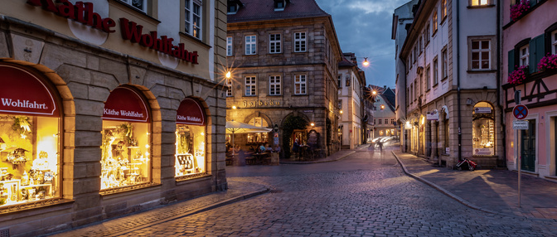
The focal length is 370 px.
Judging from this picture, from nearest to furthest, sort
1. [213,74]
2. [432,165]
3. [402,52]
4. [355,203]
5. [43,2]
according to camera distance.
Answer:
[43,2], [355,203], [213,74], [432,165], [402,52]

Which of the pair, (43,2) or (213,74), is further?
(213,74)

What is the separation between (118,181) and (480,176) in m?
13.6

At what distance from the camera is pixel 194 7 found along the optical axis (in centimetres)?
1205

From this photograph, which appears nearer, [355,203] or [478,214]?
[478,214]

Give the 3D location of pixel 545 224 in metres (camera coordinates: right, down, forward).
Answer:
(5.37, 2.14, 6.92)

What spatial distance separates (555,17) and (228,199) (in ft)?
44.1

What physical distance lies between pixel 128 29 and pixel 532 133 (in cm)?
1575

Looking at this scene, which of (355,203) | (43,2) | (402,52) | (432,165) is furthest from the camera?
(402,52)

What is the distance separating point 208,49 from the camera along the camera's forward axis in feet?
41.0

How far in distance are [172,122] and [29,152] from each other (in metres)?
3.68

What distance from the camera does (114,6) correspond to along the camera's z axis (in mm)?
8776

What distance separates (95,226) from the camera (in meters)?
7.69

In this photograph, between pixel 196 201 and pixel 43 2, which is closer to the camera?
pixel 43 2

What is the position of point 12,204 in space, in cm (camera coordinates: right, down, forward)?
(-463, 152, 691)

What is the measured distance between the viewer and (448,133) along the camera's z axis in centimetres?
2082

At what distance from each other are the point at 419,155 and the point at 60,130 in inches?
1050

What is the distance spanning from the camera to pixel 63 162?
781 centimetres

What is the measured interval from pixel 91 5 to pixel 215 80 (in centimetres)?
521

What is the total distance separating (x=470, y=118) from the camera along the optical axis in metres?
18.7

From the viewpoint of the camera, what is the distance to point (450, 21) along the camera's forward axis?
19.4 meters

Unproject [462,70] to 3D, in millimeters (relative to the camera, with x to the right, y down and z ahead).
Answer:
(9693, -2561, 18834)

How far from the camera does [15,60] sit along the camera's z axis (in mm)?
6707
